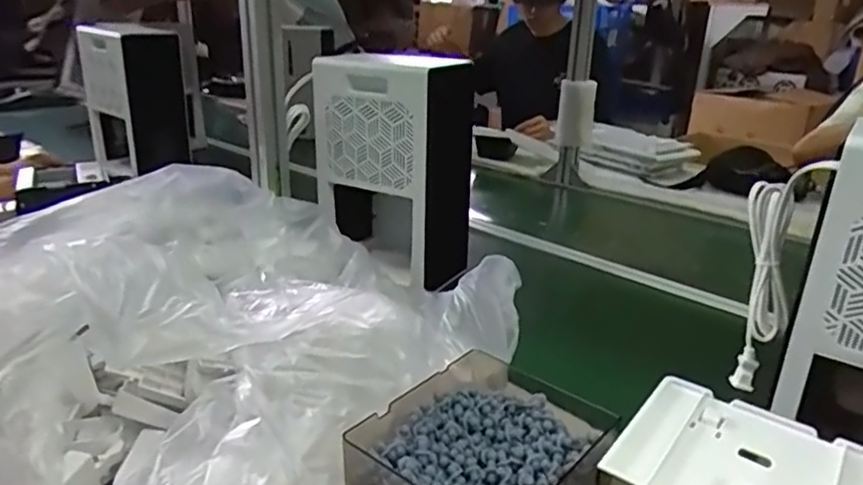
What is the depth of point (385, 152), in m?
0.910
